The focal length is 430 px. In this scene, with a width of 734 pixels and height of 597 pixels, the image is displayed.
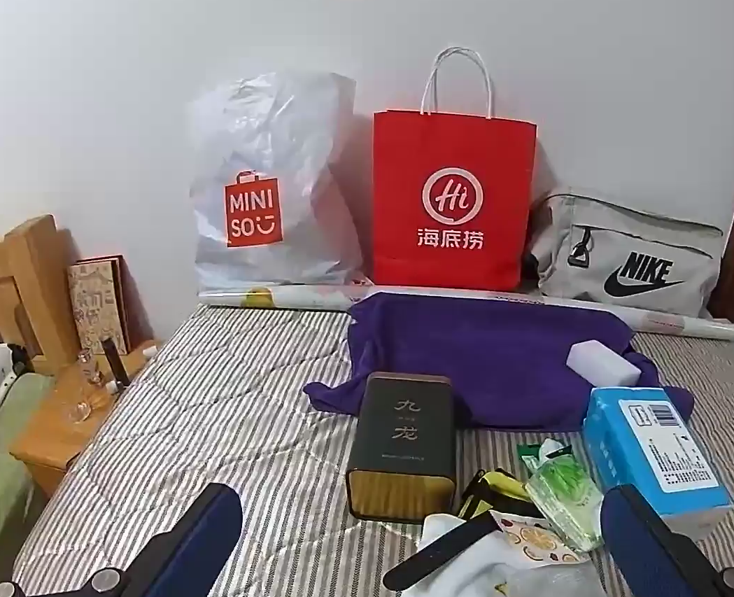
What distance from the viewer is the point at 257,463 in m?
0.368

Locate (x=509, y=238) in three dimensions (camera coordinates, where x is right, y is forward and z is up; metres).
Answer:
(0.207, 0.607, 0.093)

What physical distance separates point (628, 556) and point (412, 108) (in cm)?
68.2

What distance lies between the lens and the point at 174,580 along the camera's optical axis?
2.60 inches

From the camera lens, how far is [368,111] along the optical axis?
0.657m

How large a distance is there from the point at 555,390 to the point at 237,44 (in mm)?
716

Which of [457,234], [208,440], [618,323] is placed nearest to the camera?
[208,440]

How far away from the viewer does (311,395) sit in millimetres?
422

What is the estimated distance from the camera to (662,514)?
0.225 m

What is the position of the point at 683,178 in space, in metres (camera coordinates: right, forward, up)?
(0.569, 0.620, 0.250)

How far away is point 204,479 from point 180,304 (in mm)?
587

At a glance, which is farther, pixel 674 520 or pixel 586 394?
pixel 586 394

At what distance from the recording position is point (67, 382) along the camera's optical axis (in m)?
0.756

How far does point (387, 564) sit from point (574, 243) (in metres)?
0.524

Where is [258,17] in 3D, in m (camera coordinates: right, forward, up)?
(-0.195, 0.594, 0.476)

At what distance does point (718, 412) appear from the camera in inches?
15.45

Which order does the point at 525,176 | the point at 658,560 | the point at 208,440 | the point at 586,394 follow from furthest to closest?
the point at 525,176 > the point at 586,394 > the point at 208,440 > the point at 658,560

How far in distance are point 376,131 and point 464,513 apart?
490 millimetres

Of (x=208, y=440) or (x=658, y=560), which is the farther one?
(x=208, y=440)

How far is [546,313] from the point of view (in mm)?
550

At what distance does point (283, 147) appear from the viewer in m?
0.552

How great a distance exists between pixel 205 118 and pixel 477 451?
572mm

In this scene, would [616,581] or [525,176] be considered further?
[525,176]
